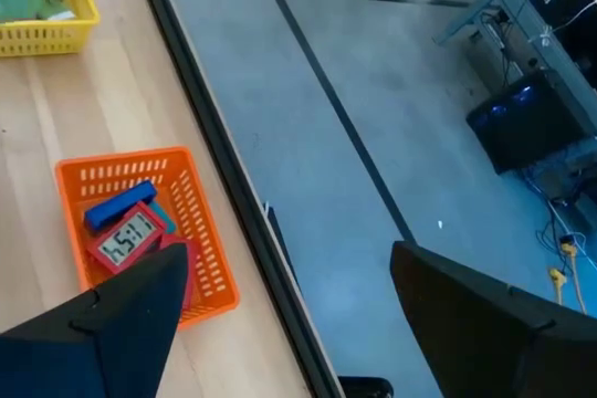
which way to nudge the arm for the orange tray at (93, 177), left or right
That's left.
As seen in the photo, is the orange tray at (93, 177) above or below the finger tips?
In the photo, the orange tray at (93, 177) is above the finger tips.
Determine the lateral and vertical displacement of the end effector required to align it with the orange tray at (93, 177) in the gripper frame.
It's 15.6 cm left and 3.7 cm down in the gripper's frame.
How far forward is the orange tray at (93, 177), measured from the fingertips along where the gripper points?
Something like 19.9 cm.
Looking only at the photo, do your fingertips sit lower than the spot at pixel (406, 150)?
Yes.
